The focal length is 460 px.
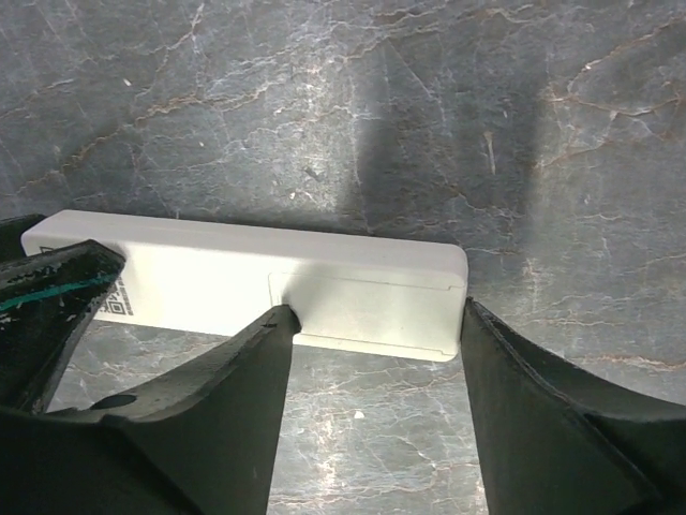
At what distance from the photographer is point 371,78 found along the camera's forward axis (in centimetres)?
13.6

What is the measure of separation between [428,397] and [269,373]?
0.088 meters

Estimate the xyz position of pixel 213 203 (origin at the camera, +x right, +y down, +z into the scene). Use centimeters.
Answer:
(-4.5, -1.9, 16.5)

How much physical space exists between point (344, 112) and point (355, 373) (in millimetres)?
101

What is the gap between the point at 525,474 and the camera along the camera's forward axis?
7.8 centimetres

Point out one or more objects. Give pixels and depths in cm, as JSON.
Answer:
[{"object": "battery cover panel", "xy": [371, 300], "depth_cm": 14.3}]

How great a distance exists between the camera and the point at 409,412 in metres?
0.188

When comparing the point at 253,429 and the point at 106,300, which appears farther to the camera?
the point at 106,300

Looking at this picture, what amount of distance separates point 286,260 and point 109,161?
0.076m

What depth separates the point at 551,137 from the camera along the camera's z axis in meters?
0.131

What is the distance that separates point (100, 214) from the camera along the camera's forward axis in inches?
6.52

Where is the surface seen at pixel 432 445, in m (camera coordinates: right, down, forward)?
(0.038, 0.080, 0.193)

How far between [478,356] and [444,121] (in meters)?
0.069

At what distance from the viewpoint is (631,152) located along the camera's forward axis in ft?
0.420

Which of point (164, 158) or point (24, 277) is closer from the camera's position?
point (24, 277)

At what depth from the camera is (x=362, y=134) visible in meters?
0.143

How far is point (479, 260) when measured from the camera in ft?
0.501

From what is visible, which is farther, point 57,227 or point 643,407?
point 57,227
